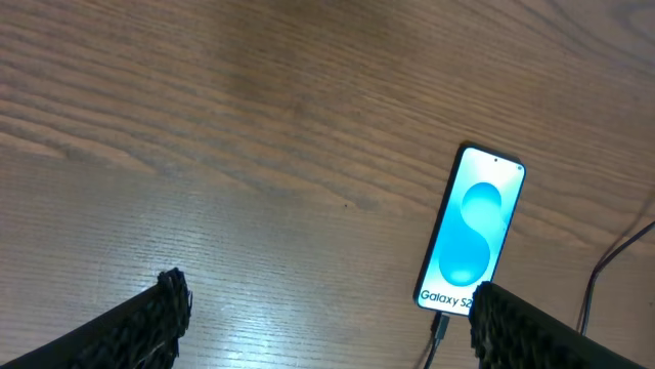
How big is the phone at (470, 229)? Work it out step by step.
Physical size: about 15.8 cm
Edge pixels: (444, 311), (495, 152)
Size in pixels = sqrt((495 - 444)^2 + (311 - 152)^2) = 167 px
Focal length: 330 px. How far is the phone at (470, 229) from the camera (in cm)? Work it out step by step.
Depth = focal length * physical size / size in pixels = 330 * 15.8 / 167 = 31.2 cm
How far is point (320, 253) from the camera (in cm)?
28.7
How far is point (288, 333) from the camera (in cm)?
28.8
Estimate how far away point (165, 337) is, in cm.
8.8
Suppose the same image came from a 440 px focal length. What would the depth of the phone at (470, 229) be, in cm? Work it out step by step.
Depth = focal length * physical size / size in pixels = 440 * 15.8 / 167 = 41.6 cm
